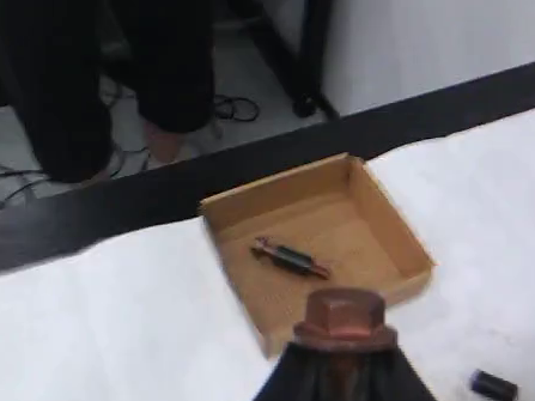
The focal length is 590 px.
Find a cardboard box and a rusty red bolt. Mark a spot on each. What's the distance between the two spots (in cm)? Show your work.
Cardboard box: pixel (408, 250), depth ≈ 53.8 cm
Rusty red bolt: pixel (339, 314), depth ≈ 10.6 cm
Gap across the image ≈ 7.0 cm
Depth gap = 53.8 - 10.6 = 43.2 cm
Straight-line distance = sqrt(gap across the image^2 + depth gap^2) = sqrt(7.0^2 + 43.2^2) = 43.8 cm
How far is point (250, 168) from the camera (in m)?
0.612
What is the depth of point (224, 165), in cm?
61.1
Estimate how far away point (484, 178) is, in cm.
62.8
